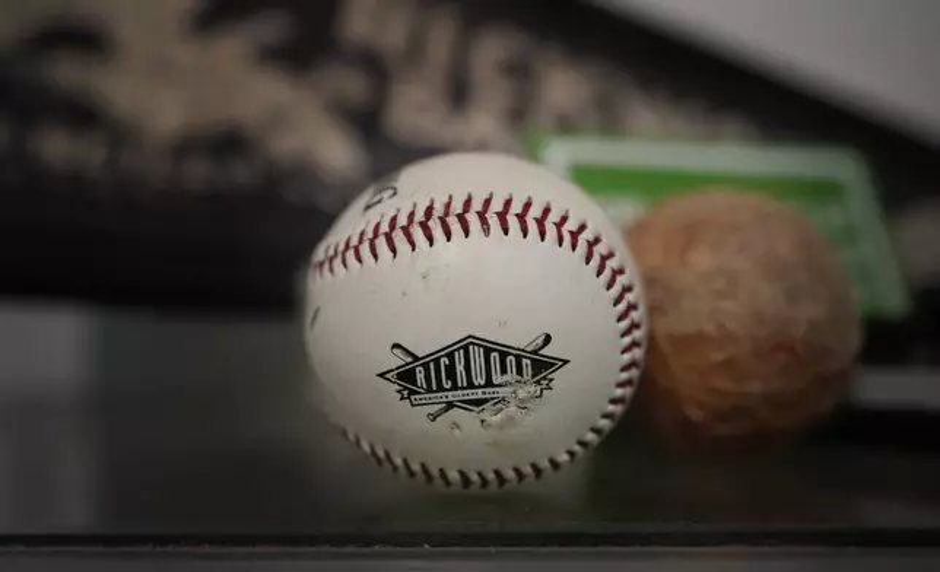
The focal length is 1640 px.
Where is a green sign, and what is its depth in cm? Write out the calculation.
Position in the image: (745, 171)
Edges: (534, 139), (888, 235)
Size in pixels = sqrt((888 - 534)^2 + (235 - 139)^2) = 367 px
Real size: about 11.5 cm
Depth = focal length * real size / size in pixels = 1640 * 11.5 / 367 = 51.4 cm
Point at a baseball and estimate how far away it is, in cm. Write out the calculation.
Position in the image: (473, 321)
Edges: (310, 277), (640, 365)
Size in pixels = sqrt((640 - 310)^2 + (365 - 277)^2) = 342 px
Real size: about 7.5 cm
Depth = focal length * real size / size in pixels = 1640 * 7.5 / 342 = 36.0 cm
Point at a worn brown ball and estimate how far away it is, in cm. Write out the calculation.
Position in the image: (739, 321)
Edges: (724, 190), (756, 450)
Size in pixels = sqrt((756 - 724)^2 + (450 - 190)^2) = 262 px
Real size: about 6.4 cm
Depth = focal length * real size / size in pixels = 1640 * 6.4 / 262 = 40.1 cm
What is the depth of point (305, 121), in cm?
54.4
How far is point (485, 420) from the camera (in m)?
0.354
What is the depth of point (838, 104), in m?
0.541
